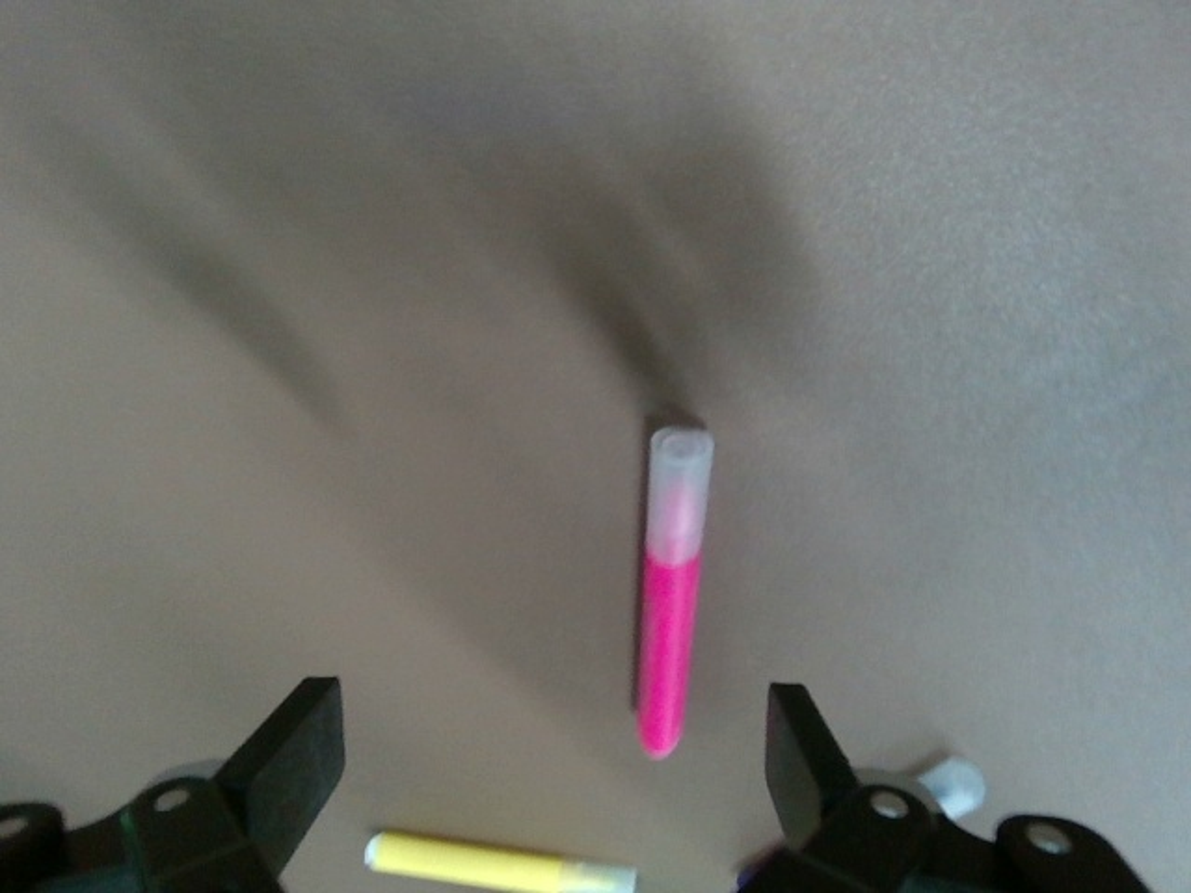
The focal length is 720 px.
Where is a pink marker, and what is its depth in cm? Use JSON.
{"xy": [680, 451], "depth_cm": 17.6}
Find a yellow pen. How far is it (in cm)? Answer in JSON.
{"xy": [486, 866], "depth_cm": 33.7}
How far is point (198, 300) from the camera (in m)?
0.180
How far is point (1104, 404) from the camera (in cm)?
15.7
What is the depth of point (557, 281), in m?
0.161
